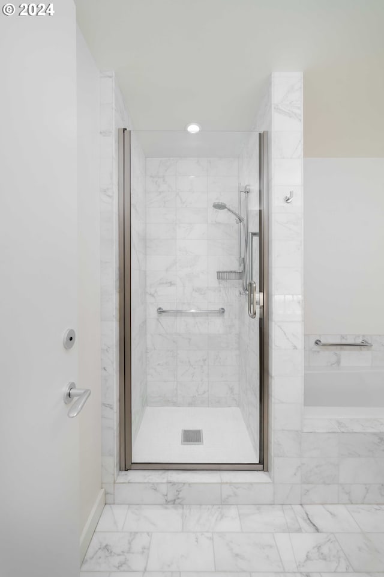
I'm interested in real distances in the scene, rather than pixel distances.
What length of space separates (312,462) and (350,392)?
4.39 feet

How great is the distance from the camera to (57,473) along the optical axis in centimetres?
93

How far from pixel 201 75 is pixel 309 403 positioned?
2690 mm

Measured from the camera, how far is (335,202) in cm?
314

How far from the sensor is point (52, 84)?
0.91 metres

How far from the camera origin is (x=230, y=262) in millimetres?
2041

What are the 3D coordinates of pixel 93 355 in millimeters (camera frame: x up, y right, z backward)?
(-354, -522, -1690)

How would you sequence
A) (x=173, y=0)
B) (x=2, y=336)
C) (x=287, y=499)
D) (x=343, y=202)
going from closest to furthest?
(x=2, y=336) < (x=173, y=0) < (x=287, y=499) < (x=343, y=202)

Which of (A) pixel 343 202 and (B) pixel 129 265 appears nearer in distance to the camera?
(B) pixel 129 265

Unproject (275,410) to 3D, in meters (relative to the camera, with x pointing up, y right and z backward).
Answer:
(-0.71, 0.48, -1.85)

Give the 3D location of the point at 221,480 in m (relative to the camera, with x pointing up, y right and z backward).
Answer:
(-1.12, 0.17, -1.86)

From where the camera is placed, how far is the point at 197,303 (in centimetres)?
206

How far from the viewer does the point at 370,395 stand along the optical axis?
2945 millimetres

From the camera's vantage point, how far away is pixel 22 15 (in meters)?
0.76

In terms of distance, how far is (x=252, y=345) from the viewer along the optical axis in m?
2.03

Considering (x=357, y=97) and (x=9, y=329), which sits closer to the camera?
(x=9, y=329)

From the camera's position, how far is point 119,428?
1918mm

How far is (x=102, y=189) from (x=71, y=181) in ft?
2.61

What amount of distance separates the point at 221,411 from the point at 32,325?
1.60 metres

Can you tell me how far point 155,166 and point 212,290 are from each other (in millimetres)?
864

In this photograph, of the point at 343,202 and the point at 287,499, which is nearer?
the point at 287,499

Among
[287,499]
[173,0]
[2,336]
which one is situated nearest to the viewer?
[2,336]

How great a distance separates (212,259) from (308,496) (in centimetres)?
150
